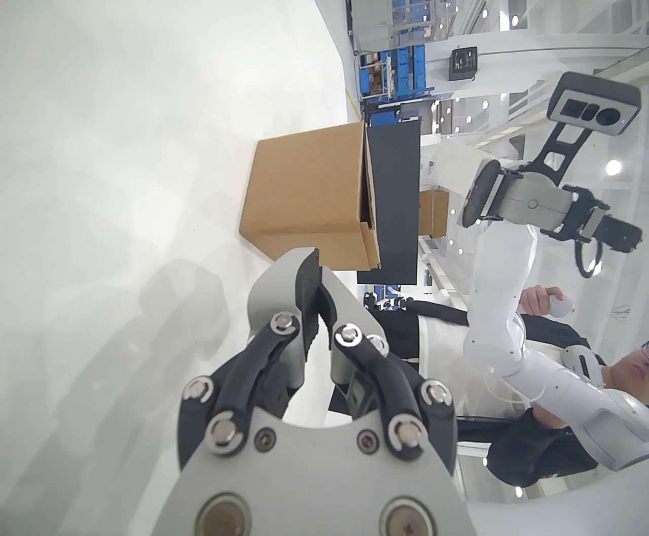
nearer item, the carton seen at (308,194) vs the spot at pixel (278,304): the spot at pixel (278,304)
